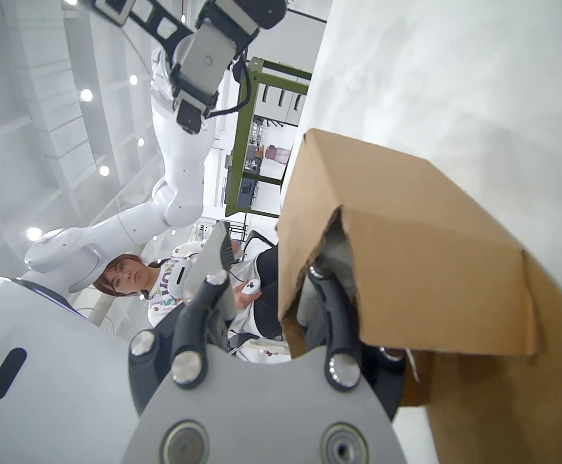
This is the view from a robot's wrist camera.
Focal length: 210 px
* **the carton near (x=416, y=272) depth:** 0.064 m
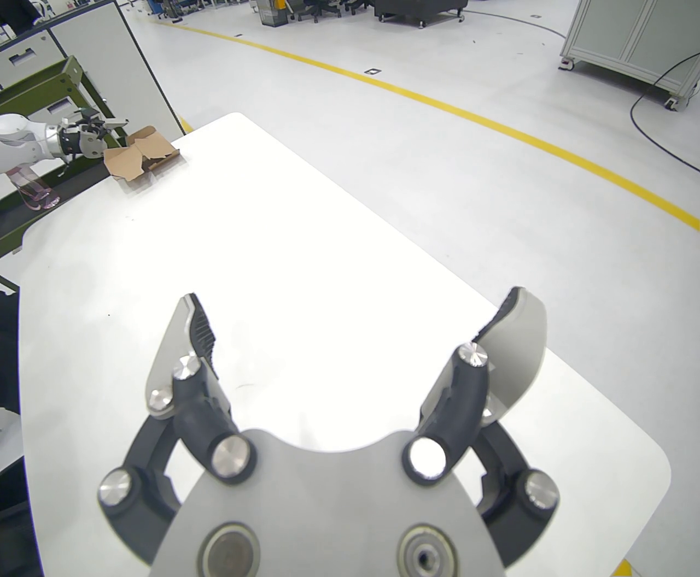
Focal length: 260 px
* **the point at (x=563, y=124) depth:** 1.528 m
